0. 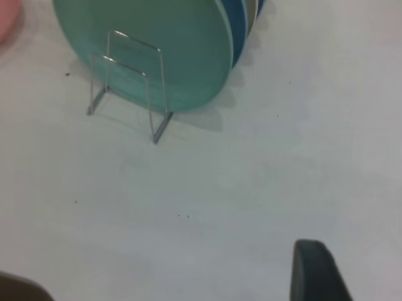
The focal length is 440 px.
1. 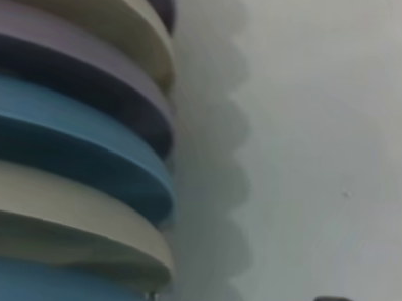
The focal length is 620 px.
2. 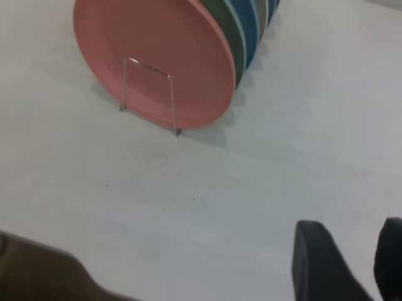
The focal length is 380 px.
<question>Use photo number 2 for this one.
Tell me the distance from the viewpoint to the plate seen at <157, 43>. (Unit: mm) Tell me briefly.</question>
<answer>Looks like 431 mm.</answer>
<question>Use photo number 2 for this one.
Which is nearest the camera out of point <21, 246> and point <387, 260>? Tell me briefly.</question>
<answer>The closer one is point <387, 260>.</answer>
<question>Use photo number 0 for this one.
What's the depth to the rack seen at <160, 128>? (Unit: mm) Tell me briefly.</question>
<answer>Approximately 508 mm.</answer>
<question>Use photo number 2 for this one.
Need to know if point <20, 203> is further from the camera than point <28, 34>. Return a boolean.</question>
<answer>false</answer>
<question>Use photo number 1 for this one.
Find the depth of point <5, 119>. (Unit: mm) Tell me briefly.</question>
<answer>Its depth is about 238 mm.</answer>
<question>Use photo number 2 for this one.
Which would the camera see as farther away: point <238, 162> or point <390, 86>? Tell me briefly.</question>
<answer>Probably point <390, 86>.</answer>
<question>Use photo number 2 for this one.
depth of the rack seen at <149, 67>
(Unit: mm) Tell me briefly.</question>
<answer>It's 466 mm away.</answer>
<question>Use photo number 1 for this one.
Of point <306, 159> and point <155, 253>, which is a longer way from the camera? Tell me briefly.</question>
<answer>Point <306, 159>, it's more distant.</answer>
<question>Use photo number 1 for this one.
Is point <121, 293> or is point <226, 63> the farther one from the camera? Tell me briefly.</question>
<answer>That would be point <226, 63>.</answer>
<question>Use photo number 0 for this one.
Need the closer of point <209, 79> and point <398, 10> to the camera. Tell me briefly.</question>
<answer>Point <209, 79> is in front.</answer>
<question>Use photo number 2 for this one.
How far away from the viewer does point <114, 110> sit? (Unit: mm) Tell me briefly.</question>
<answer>Its depth is about 513 mm.</answer>
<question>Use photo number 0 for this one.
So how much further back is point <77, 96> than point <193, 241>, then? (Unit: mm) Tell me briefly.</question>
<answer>Something like 81 mm.</answer>
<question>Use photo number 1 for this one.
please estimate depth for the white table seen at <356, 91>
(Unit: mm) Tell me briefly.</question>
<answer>The camera is 348 mm from the white table seen at <356, 91>.</answer>
